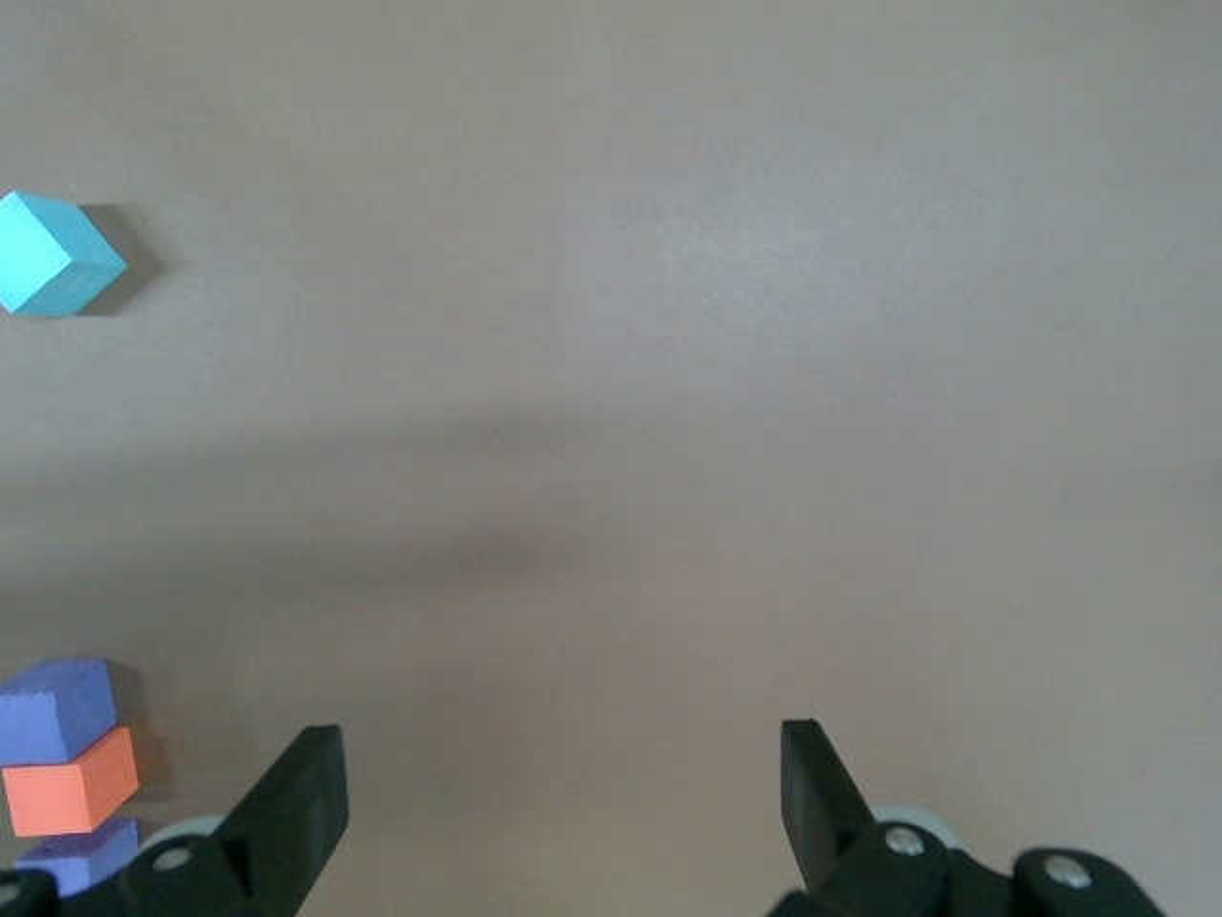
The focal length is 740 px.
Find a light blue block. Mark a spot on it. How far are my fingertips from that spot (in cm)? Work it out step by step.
Where the fingertips would meet: at (567, 730), depth ≈ 16.4 cm
Light blue block: at (58, 262), depth ≈ 51.1 cm
Forward = object depth − fingertip depth = 51.1 − 16.4 = 34.7 cm
Right of the fingertips ≈ -37.9 cm
Down from the fingertips ≈ -19.9 cm
Distance = √(forward² + right² + down²) = √(34.7² + (-37.9)² + (-19.9)²) = 55.1 cm
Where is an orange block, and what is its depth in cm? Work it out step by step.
Location: (69, 797)
Edge pixels: (65, 764), (89, 829)
Span in pixels = √((89 − 65)² + (829 − 764)²) = 69 px
Actual span ≈ 5.2 cm
Depth = focal length × actual span / span in pixels = 740 × 5.2 / 69 = 55.8 cm
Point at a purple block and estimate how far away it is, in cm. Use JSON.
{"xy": [58, 707], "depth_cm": 55.0}
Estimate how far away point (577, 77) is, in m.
0.535
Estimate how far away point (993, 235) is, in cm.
54.8
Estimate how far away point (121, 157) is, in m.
0.555
